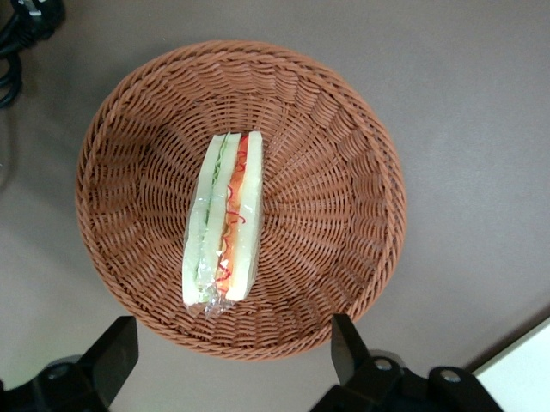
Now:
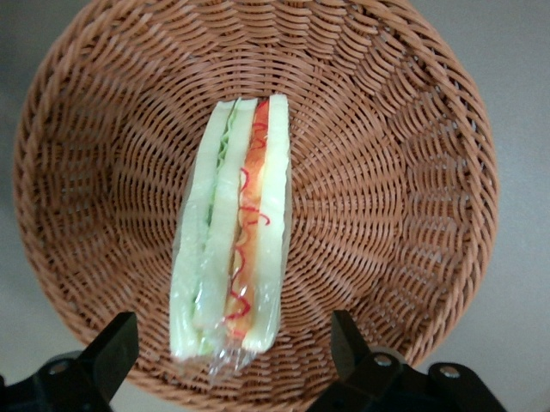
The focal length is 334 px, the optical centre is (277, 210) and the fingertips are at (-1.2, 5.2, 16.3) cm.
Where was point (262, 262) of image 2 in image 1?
[239, 246]
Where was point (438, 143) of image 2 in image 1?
[367, 165]
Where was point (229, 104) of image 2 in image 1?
[221, 137]
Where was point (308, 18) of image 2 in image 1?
[274, 79]
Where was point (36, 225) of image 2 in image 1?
[90, 222]
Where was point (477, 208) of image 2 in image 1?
[390, 211]
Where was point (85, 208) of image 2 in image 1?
[121, 209]
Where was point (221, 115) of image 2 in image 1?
[216, 146]
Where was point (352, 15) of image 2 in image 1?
[302, 81]
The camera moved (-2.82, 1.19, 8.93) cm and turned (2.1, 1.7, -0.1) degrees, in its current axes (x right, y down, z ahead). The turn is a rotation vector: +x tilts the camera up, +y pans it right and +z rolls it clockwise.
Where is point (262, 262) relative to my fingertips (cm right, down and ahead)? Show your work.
Match in image 1: (239, 246)
Lens distortion: small
With the camera's turn undone = (239, 246) rotated by (-2.1, -1.7, 0.1) degrees = (229, 259)
Shift in x = 229 - 262 = -33 px
Pixels from centre = 229 - 277 = -48 px
Depth = (focal length × move right - pixels from centre × move ahead) / shift = (334 × (-2.82) - (-48) × 8.93) / (-33) = (-941.88 - (-428.64)) / (-33) = -513.24 / (-33) = 15.6 cm
Right of the camera = (x - centre x) × depth / focal length = (262 - 277) × 15.6 / 334 = -0.7 cm
Down from the camera = (y - centre y) × depth / focal length = (262 - 210) × 15.6 / 334 = 2.4 cm
Offset = (right, down, depth) - fingertips = (-0.7, 2.4, 15.6) - (-1.2, 5.2, 16.3) = (0.5, -2.8, -0.7) cm
Between the fingers? no
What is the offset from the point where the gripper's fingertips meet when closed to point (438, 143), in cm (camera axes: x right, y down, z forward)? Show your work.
Match in image 1: (367, 165)
Lens distortion: small
With the camera's turn undone = (367, 165) rotated by (-2.1, -1.7, 0.1) degrees = (356, 178)
Shift in x = 356 - 438 = -82 px
Pixels from centre = 356 - 277 = 79 px
Depth = (focal length × move right - pixels from centre × move ahead) / shift = (334 × (-2.82) - 79 × 8.93) / (-82) = (-941.88 - 705.47) / (-82) = -1647.35 / (-82) = 20.1 cm
Right of the camera = (x - centre x) × depth / focal length = (438 - 277) × 20.1 / 334 = 9.7 cm
Down from the camera = (y - centre y) × depth / focal length = (143 - 210) × 20.1 / 334 = -4.0 cm
Offset = (right, down, depth) - fingertips = (9.7, -4.0, 20.1) - (-1.2, 5.2, 16.3) = (10.9, -9.2, 3.8) cm
Between the fingers? no
